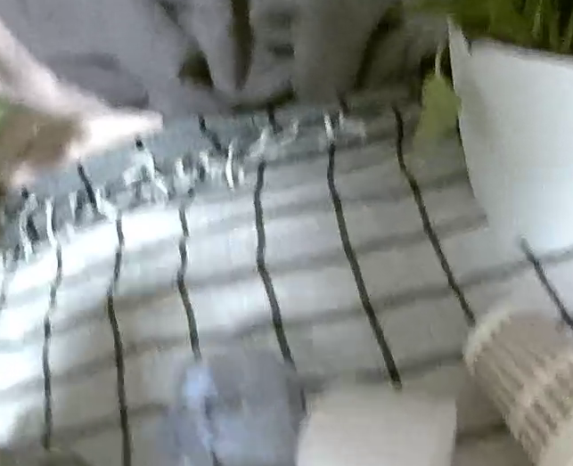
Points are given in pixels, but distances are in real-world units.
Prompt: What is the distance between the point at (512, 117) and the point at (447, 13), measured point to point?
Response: 7.0 cm

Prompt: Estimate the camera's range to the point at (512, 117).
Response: 29.7 cm

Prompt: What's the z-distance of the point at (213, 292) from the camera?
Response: 38.8 cm

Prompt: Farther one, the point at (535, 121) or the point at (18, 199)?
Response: The point at (18, 199)

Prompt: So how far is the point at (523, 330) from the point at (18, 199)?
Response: 45.2 cm

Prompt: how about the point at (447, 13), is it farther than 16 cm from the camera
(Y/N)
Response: Y

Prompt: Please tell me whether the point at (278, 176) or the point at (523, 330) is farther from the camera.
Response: The point at (278, 176)

